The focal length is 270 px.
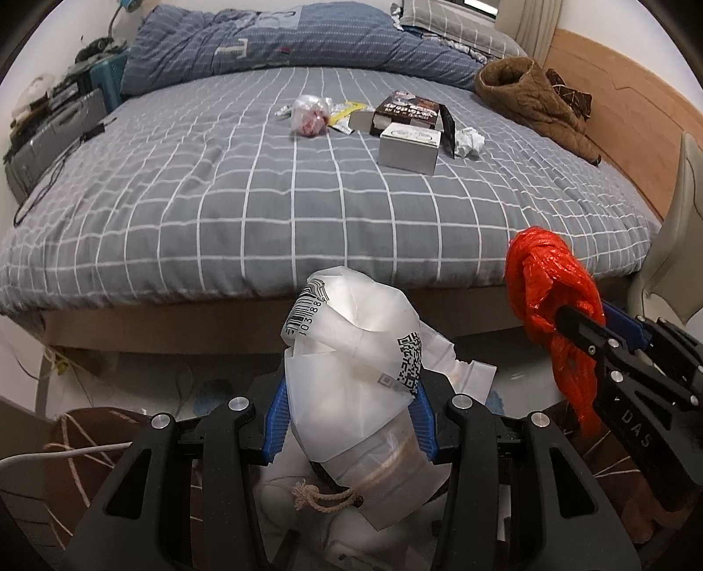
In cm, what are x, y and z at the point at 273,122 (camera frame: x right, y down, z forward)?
(-12.3, -26.1, 36.6)

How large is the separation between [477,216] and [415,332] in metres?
0.227

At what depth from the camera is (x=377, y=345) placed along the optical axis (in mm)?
92

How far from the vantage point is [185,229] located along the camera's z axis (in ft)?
0.746

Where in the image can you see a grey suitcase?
(47,135)

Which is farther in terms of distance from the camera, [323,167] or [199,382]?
[199,382]

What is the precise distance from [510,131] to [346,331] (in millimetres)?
710

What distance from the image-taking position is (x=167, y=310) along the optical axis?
11.34 inches

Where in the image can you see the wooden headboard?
(637, 114)

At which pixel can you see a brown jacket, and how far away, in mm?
[532,101], 537 mm

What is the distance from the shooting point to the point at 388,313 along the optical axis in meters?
0.104

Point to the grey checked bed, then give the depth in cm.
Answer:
(263, 210), 24.4 cm

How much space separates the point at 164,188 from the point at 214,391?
503 millimetres

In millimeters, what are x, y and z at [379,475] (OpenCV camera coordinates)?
(10, 70, 82)

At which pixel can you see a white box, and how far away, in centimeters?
(409, 146), 27.6 centimeters

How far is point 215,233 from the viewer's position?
23.2cm

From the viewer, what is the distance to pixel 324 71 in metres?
0.717

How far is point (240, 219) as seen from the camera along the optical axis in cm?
23.7

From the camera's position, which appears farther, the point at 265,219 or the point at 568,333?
the point at 265,219

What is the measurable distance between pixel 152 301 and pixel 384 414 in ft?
0.945

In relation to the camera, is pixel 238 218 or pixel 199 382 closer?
pixel 238 218

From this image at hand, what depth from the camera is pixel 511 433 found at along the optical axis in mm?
64

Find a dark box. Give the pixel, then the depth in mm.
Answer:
(406,111), 338 mm
